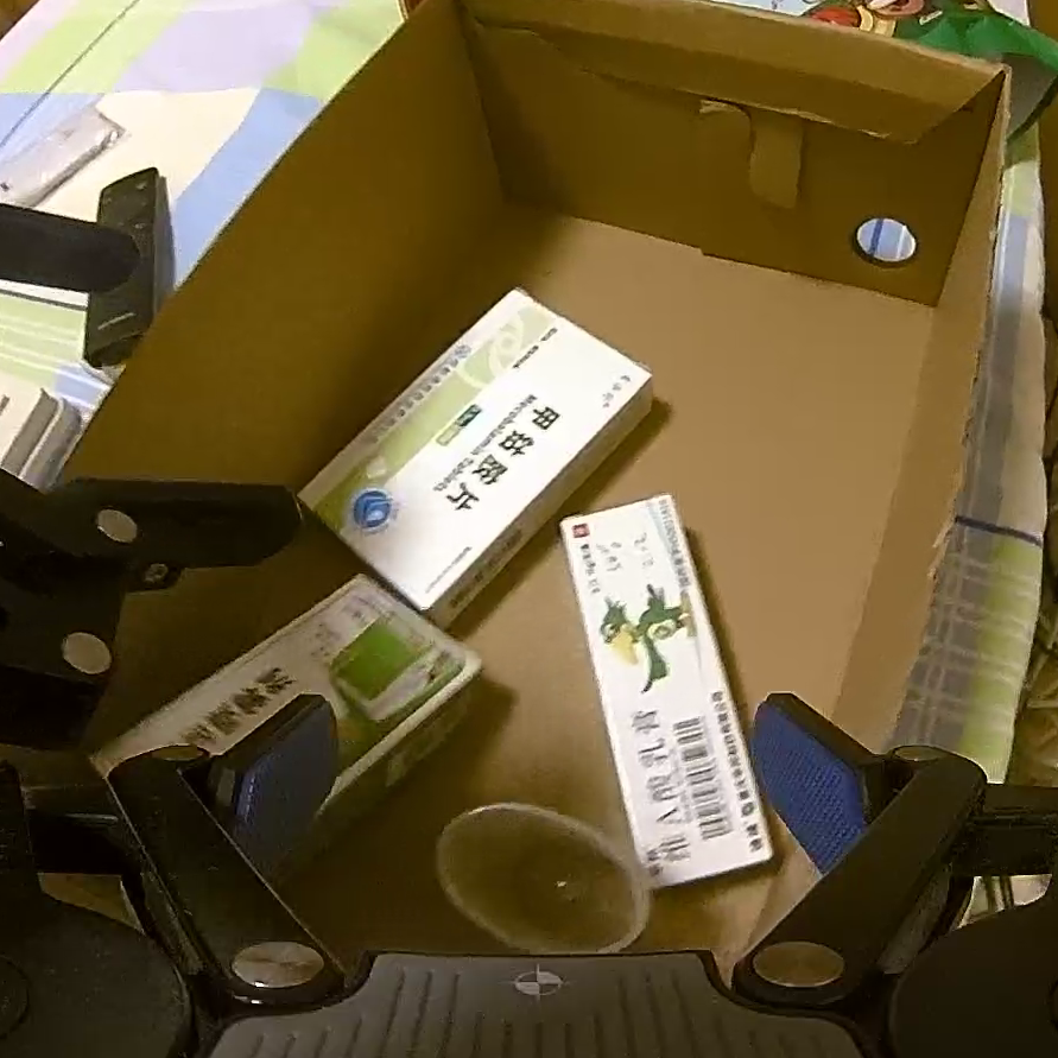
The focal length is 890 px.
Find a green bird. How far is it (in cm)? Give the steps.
Position in the image: (659, 673)
Edge pixels: (644, 690), (669, 603)
Apparent size = √((669 − 644)² + (690 − 603)²) = 91 px
Physical size ≈ 2.9 cm
Distance = focal length × physical size ÷ apparent size = 890 × 2.9 ÷ 91 = 28.4 cm
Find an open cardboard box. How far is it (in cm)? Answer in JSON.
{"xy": [303, 246], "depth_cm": 28.0}
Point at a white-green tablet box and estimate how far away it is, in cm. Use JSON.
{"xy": [481, 448], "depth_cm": 31.7}
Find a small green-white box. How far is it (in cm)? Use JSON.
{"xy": [350, 685], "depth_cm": 27.4}
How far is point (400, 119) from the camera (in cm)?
30.7
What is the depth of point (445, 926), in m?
0.265
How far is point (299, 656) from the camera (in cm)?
27.9
